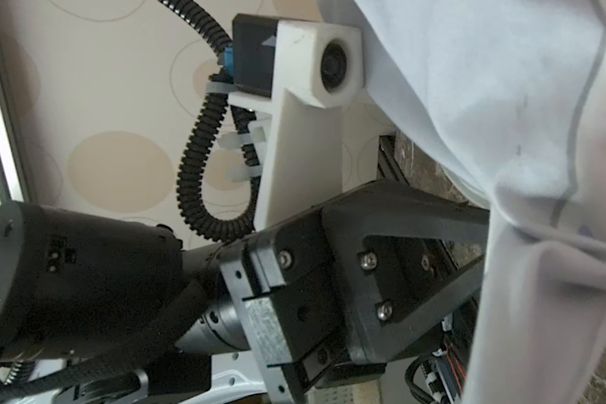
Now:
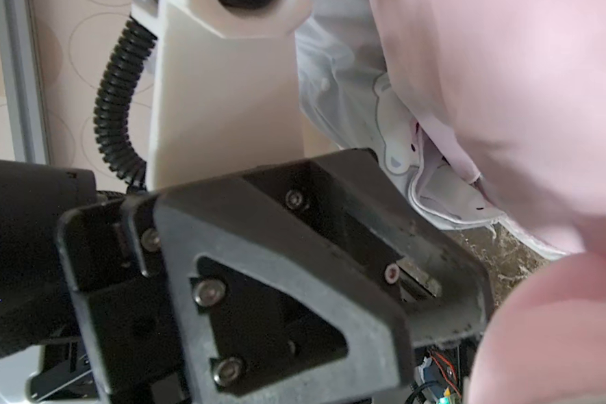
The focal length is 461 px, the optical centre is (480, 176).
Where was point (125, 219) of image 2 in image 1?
moved
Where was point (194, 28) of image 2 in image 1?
moved
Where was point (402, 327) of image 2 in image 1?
moved
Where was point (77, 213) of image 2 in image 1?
moved
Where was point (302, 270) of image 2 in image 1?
moved
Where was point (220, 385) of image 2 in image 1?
moved
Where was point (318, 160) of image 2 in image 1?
moved
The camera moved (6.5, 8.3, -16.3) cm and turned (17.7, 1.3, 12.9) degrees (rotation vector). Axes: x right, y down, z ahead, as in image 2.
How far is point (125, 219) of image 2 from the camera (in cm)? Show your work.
Match in image 1: it moved, so can't triangulate
Depth ≈ 13.0 cm
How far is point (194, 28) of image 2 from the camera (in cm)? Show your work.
Match in image 1: it moved, so can't triangulate
Depth ≈ 13.3 cm
